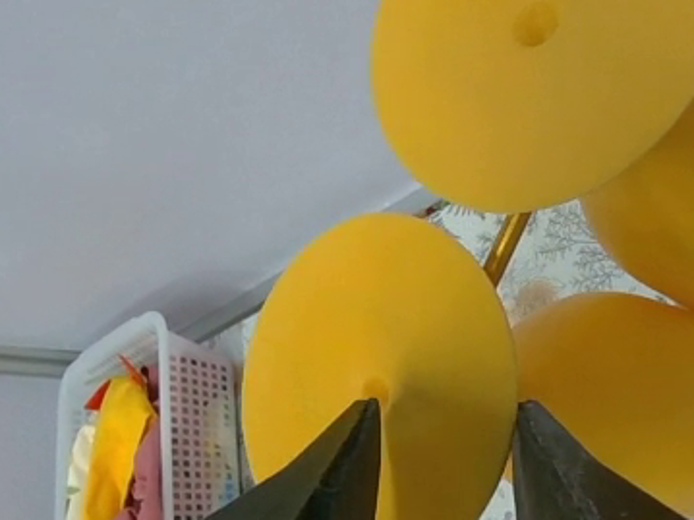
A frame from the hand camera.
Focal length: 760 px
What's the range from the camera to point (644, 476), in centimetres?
Point (644, 476) sits about 20.1 cm away.
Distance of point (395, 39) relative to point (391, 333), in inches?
Around 2.4 in.
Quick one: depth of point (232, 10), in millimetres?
The camera is 463 mm from point (232, 10).
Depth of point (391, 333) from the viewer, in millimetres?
Close to 153 mm.
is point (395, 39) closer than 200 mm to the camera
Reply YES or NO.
YES
